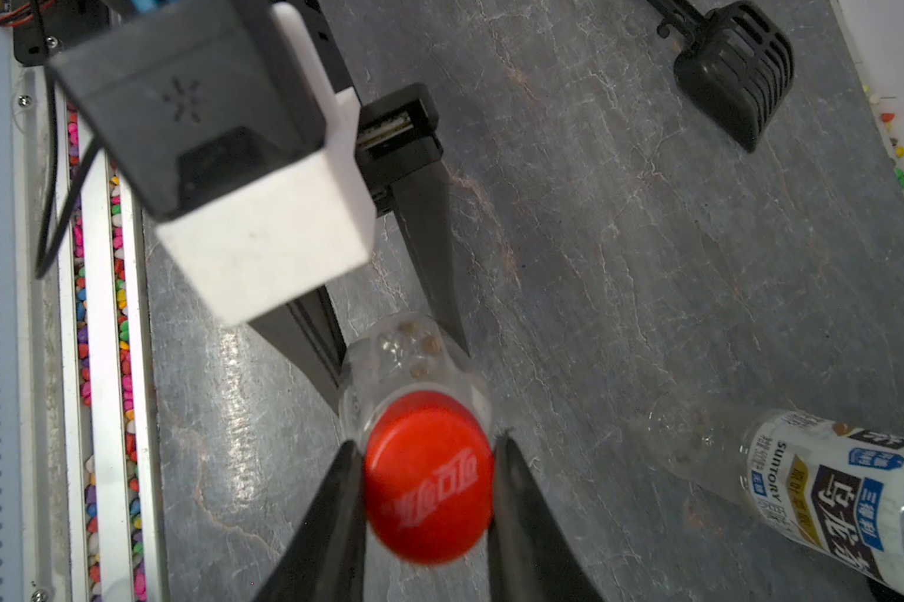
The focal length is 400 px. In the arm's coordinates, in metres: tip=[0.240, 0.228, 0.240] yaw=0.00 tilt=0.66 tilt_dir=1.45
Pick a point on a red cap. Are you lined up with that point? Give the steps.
Red cap: pixel (427, 486)
Going straight down, the gripper lands at: (424, 467)
Error right in the image ≈ 0.000 m
Error up in the image ≈ 0.000 m
Image right, in the arm's axes = (cos(yaw), sin(yaw)) = (cos(0.00), sin(0.00)) = (1.000, 0.000)
Image up, in the arm's axes = (-sin(yaw), cos(yaw)) = (0.000, 1.000)
Move = error right × image right + error up × image up = 0.000 × (1.000, 0.000) + 0.000 × (0.000, 1.000) = (0.000, 0.000) m
Goal = tip + move = (0.240, 0.228) + (0.000, 0.000) = (0.240, 0.228) m
Length of the move = √(0.000² + 0.000²) = 0.000 m
Lined up (within 0.02 m)? 0.000 < 0.02, so yes
